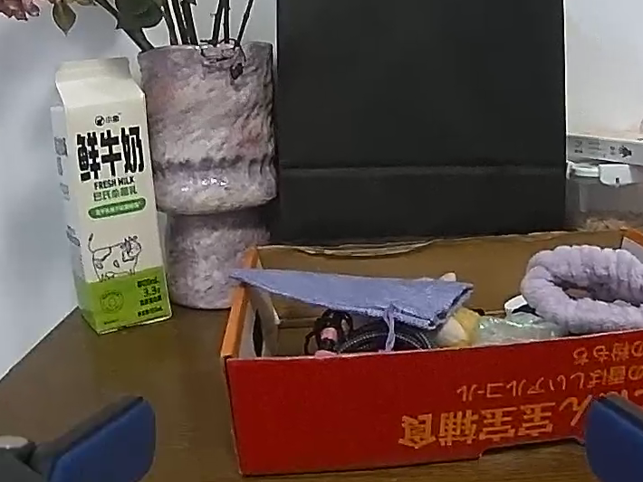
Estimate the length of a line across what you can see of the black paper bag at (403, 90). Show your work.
Real size ≈ 25.6 cm
Edges: (274, 93), (565, 88)
Size in pixels = √((565 - 274)² + (93 - 88)²) = 291 px
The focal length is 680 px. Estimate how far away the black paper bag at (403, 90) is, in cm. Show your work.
Distance = focal length × real size / size in pixels = 680 × 25.6 / 291 = 59.8 cm
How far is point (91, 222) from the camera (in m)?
0.54
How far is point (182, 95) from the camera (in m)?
0.56
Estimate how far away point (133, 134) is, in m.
0.55
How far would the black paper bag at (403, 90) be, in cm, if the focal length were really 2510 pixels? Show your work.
Distance = focal length × real size / size in pixels = 2510 × 25.6 / 291 = 220.8 cm
